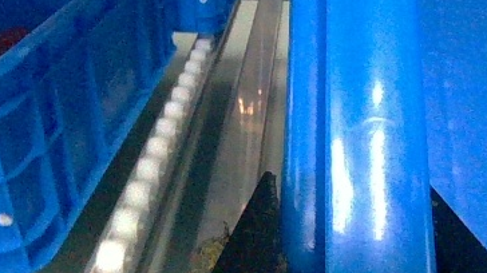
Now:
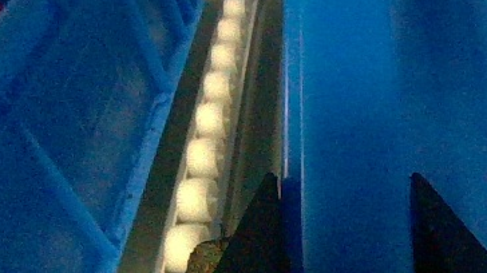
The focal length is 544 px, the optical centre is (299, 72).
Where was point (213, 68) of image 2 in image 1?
[179, 85]
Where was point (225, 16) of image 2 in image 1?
[191, 59]
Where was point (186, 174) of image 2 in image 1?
[153, 138]
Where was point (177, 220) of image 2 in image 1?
[145, 157]
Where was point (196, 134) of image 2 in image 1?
[161, 121]
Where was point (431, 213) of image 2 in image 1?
on the gripper
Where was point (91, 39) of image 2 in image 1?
[117, 29]
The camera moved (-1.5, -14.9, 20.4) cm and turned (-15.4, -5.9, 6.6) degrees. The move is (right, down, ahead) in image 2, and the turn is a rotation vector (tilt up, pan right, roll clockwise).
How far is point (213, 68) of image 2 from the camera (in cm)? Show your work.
Match in image 1: (179, 85)
Lens distortion: small
With the camera's turn undone = (179, 85) rotated by (15.4, 5.9, -6.6) degrees = (228, -52)
Parallax in y = -52 − 68 = -120 px
Pixels from centre = -52 − 72 = -124 px
Depth = (focal length × move down − pixels from centre × move ahead) ÷ parallax = (544 × (-14.9) − (-124) × 20.4) ÷ (-120) = (-8105.6 − (-2529.6)) ÷ (-120) = -5576 ÷ (-120) = 46.5 cm
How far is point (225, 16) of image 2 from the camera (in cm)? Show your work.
Match in image 1: (191, 59)
Lens distortion: small
With the camera's turn undone = (191, 59) rotated by (15.4, 5.9, -6.6) degrees = (236, -80)
Parallax in y = -80 − 16 = -96 px
Pixels from centre = -80 − 72 = -152 px
Depth = (focal length × move down − pixels from centre × move ahead) ÷ parallax = (544 × (-14.9) − (-152) × 20.4) ÷ (-96) = (-8105.6 − (-3100.8)) ÷ (-96) = -5004.8 ÷ (-96) = 52.1 cm
